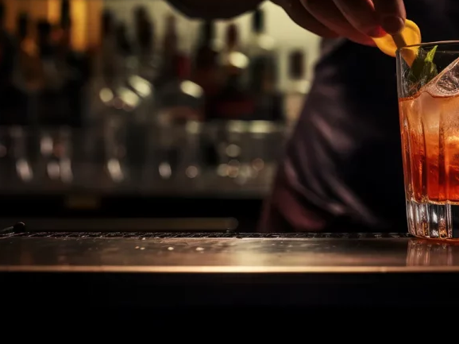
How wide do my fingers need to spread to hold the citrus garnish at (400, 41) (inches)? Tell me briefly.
Maybe 1.0 in.
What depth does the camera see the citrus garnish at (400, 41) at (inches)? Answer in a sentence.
The camera is 27.4 in from the citrus garnish at (400, 41).
